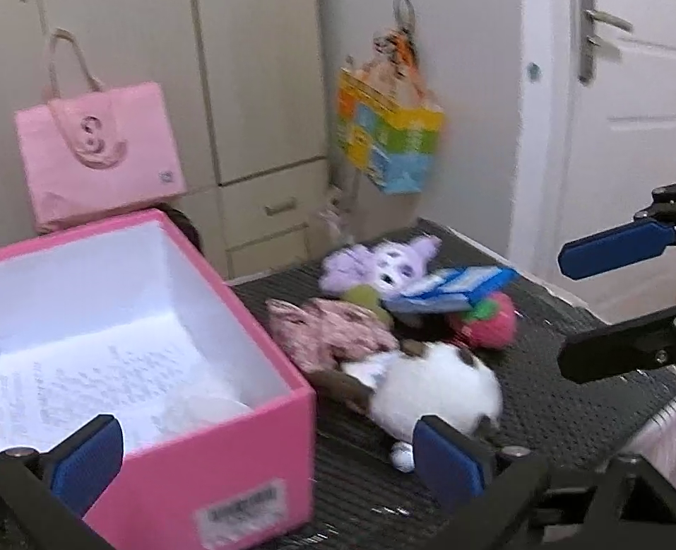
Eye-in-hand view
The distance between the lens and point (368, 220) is 1418 mm.
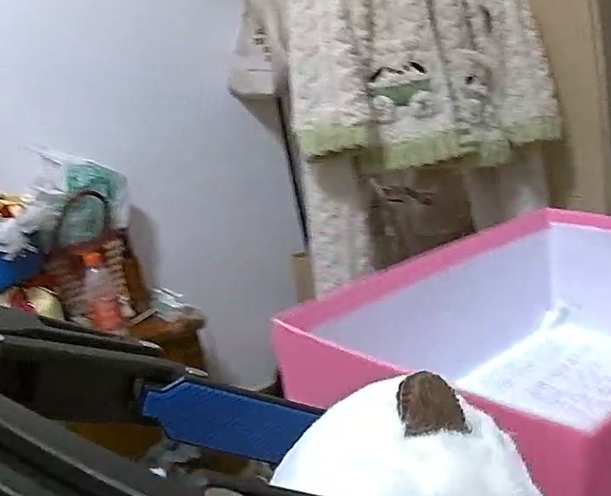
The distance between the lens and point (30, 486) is 74 mm.
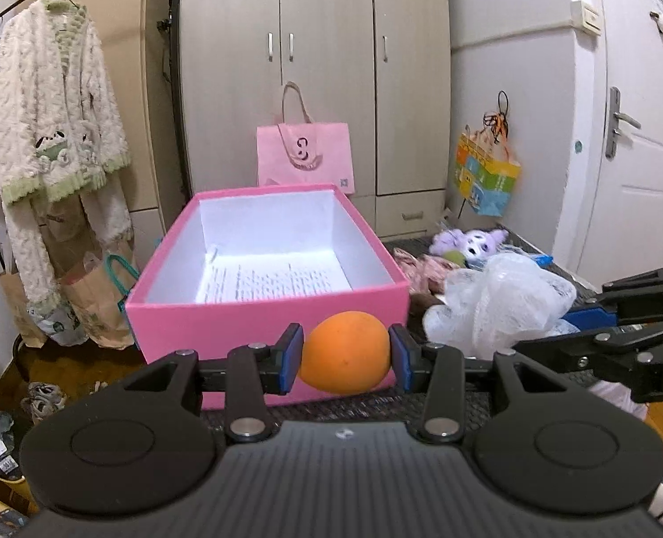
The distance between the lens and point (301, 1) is 866 mm.
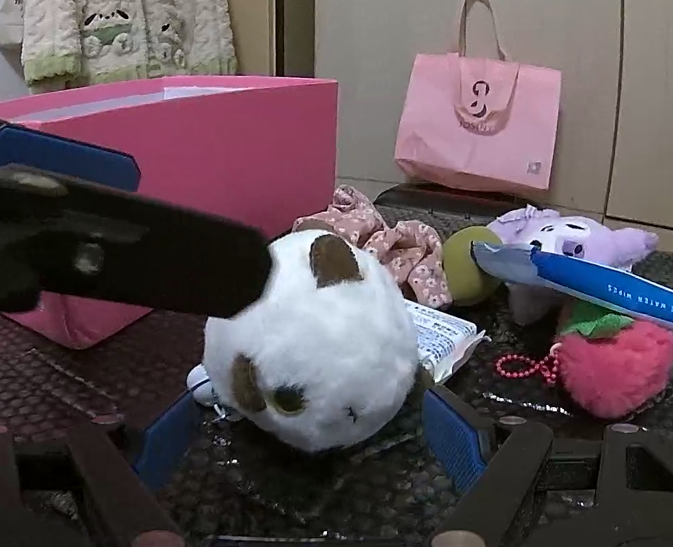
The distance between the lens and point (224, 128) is 282 mm.
